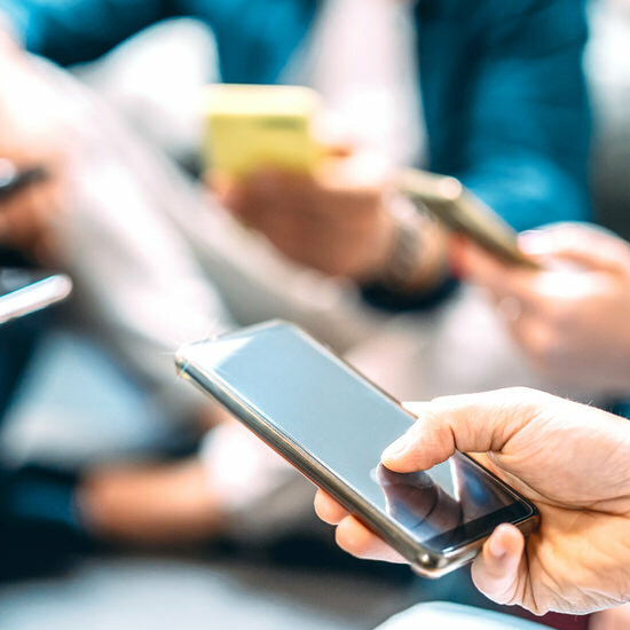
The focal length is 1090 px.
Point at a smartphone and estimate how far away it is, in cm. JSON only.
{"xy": [351, 445], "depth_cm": 41.7}
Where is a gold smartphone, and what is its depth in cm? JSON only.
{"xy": [464, 214], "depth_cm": 63.6}
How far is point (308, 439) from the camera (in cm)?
41.4
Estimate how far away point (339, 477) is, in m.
0.402
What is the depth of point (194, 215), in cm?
86.0
